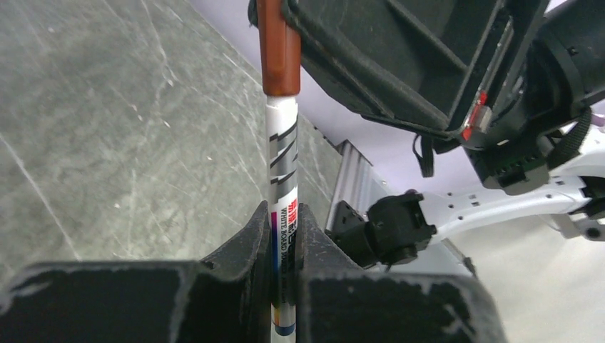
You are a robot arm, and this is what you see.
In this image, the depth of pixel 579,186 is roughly 368 millimetres.
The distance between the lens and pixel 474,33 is 115 millimetres.
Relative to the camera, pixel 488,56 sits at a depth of 117 millimetres.
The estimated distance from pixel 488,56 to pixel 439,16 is 25 millimetres.
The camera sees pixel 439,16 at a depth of 113 millimetres.
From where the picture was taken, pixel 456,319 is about 32 millimetres away.
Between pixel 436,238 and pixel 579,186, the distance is 177 millimetres.
